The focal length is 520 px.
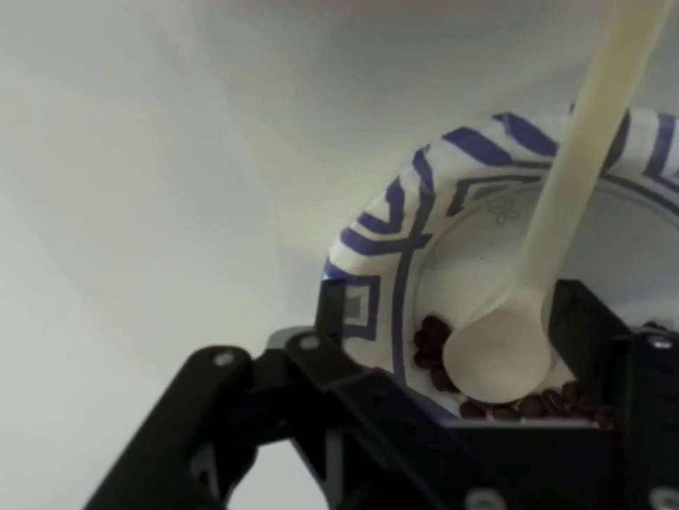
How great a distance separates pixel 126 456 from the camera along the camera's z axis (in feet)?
0.285

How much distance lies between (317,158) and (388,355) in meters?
0.072

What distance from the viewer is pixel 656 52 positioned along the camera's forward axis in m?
0.154

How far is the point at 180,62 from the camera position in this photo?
16.3cm

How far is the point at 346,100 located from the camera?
0.542 ft

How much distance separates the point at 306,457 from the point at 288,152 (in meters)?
0.098

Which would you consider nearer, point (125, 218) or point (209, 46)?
point (209, 46)

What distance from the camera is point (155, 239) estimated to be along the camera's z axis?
192 millimetres

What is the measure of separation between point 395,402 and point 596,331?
0.237ft

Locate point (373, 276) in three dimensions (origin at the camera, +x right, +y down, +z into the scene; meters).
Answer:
(0.011, 0.007, 0.166)

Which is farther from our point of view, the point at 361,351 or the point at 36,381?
the point at 36,381

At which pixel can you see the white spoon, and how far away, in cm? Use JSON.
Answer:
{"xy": [564, 206], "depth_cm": 14.2}

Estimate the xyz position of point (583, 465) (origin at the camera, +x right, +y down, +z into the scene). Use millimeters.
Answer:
(40, 35, 85)

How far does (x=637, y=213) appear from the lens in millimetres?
163

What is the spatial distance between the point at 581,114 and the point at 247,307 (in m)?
0.134

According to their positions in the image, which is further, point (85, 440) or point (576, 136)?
point (85, 440)

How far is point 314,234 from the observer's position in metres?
0.187

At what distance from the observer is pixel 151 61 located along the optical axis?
0.163 m
